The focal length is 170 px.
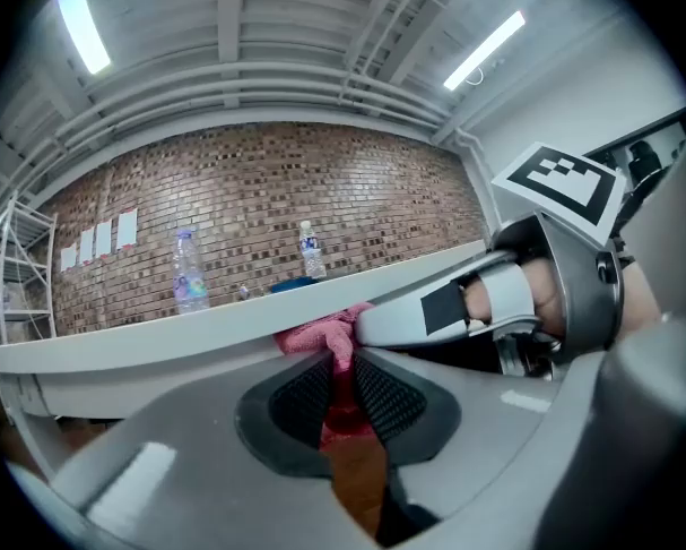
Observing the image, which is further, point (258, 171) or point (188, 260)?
point (258, 171)

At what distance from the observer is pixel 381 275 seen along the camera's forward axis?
0.455 ft

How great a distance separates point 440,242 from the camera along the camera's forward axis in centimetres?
182.7

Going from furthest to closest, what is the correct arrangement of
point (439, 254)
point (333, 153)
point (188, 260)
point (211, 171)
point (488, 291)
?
point (333, 153)
point (211, 171)
point (188, 260)
point (439, 254)
point (488, 291)

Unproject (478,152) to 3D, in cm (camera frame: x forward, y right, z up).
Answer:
(193.5, 221.8, 195.1)

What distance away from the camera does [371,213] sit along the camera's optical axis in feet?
4.960

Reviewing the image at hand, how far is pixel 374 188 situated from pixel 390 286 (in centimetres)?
169.6

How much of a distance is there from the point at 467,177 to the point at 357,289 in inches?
143.73

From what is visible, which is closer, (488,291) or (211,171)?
(488,291)

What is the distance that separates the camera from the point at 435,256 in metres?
0.183

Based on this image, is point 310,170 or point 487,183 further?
point 487,183

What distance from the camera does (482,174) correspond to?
6.638 ft

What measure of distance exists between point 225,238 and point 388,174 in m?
1.695

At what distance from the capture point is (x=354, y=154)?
1.537 meters

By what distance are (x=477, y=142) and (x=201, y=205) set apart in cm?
372.7

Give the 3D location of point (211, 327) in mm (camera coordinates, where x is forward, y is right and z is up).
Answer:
(79, -73, -30)

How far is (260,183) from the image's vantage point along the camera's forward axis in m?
1.174

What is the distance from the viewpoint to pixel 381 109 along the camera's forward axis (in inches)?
58.90

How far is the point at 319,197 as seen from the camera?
134.4 cm

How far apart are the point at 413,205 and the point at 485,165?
1.782m

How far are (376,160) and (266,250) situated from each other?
59.76 inches

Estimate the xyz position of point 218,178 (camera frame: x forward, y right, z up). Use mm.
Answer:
(1052, -993, 761)

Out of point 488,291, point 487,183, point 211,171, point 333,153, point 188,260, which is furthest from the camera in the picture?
point 487,183
